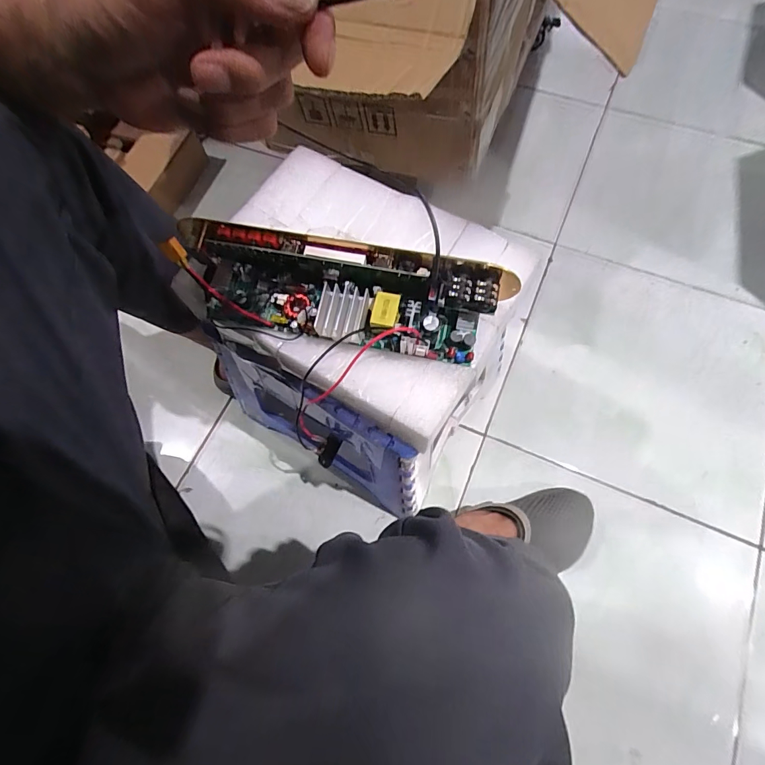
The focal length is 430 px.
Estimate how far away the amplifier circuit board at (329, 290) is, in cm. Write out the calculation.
Endpoints: (181, 234), (518, 292)
Actual size ≈ 28.8 cm
Apparent size = √((518 - 181)² + (292 - 234)²) = 342 px
Distance from the camera = focal length × actual size / apparent size = 430 × 28.8 / 342 = 36.2 cm
